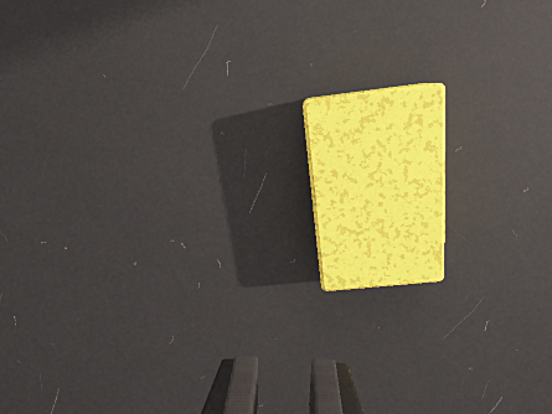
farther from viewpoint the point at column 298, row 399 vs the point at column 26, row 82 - the point at column 298, row 399
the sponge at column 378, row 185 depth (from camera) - 9 inches
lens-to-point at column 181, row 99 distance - 10 inches
